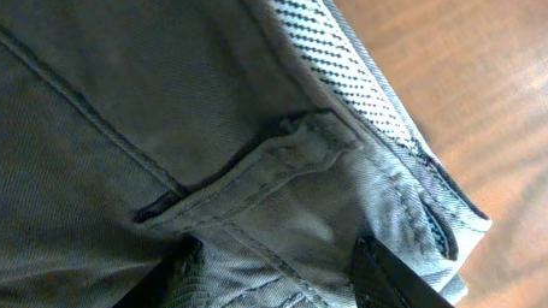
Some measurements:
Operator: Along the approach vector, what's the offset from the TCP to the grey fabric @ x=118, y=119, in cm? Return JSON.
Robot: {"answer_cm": 0.8}
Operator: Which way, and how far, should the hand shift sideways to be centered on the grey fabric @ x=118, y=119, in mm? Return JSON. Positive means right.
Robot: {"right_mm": -36}
